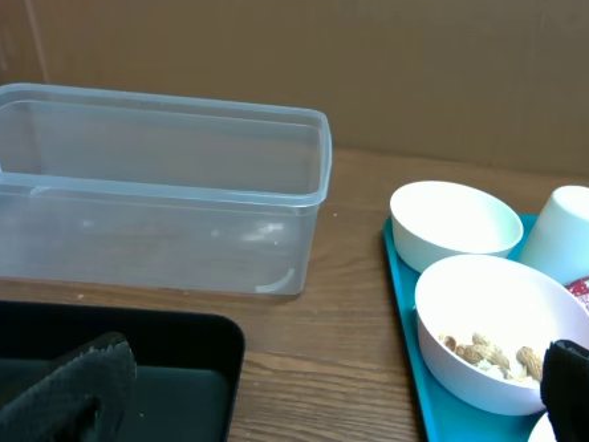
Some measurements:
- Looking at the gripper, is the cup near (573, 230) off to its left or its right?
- Right.
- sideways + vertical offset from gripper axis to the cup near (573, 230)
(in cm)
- 19.0 centimetres to the right, 9.9 centimetres down.
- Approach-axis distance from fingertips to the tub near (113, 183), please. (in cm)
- Approx. 18.7 centimetres.
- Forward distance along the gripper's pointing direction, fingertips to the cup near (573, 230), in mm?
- Approx. 232 millimetres.
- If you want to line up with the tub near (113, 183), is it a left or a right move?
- Left.
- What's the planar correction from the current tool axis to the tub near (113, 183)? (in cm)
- 14.8 centimetres to the left, 3.9 centimetres down.
